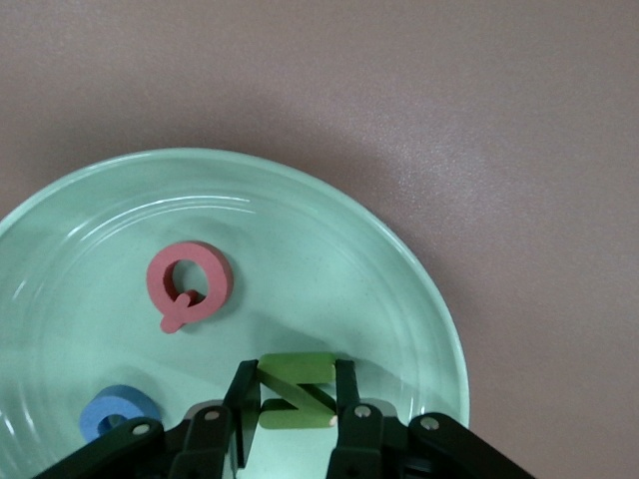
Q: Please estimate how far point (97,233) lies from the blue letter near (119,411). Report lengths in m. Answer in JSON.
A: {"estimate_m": 0.075}
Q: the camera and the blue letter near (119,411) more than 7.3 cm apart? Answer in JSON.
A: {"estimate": true}
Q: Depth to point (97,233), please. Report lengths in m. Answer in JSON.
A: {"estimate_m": 0.149}
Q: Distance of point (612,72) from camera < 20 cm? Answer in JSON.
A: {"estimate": true}
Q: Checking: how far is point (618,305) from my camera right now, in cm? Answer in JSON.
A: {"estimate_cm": 15.5}
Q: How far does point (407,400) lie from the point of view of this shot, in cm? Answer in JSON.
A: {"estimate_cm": 15.6}
